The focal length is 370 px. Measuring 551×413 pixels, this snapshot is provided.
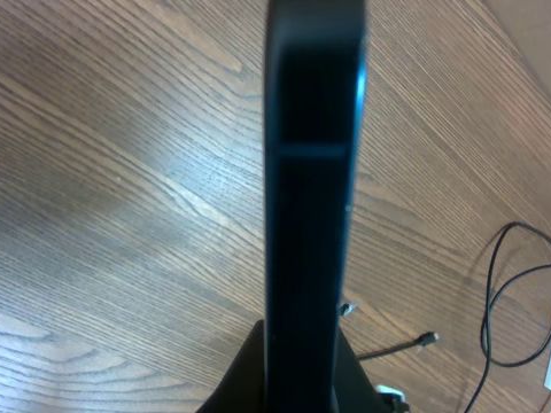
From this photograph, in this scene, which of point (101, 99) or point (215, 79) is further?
point (215, 79)

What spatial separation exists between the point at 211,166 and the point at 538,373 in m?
0.648

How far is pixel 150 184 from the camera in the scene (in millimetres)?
325

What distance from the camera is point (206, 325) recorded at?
0.366 meters

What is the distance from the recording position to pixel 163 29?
1.013ft

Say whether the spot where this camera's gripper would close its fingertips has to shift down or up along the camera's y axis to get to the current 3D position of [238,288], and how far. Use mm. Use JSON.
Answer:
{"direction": "down", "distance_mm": 48}

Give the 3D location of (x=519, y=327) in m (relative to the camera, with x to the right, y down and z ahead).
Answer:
(0.379, 0.188, 0.568)

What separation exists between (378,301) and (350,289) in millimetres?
45

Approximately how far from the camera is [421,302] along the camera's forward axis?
476 millimetres

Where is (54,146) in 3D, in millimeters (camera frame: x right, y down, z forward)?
(-172, -47, 292)

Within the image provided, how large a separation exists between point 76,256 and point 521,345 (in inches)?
25.27

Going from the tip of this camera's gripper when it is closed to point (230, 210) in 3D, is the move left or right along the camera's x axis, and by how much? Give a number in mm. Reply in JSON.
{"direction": "left", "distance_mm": 43}

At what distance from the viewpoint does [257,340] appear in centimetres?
7.8

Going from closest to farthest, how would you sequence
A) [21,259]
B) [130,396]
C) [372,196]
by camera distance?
[21,259] < [130,396] < [372,196]

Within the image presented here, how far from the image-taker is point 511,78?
0.475 m

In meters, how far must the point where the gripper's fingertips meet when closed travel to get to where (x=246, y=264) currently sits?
0.279

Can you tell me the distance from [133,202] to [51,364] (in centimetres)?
15.4

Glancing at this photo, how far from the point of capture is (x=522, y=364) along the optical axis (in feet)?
1.927

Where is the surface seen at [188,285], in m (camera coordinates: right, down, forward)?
(-0.081, 0.074, 0.352)

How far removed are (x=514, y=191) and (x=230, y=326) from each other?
42.7 cm

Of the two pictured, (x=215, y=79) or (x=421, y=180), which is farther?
(x=421, y=180)

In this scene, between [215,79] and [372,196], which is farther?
[372,196]

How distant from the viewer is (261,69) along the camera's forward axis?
0.346 metres

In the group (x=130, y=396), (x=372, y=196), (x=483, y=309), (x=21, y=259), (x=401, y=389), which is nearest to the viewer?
(x=21, y=259)

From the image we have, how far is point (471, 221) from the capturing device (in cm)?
48.8

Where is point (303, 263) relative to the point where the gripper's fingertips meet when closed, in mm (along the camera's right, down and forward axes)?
(3, -26, -44)

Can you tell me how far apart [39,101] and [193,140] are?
119mm
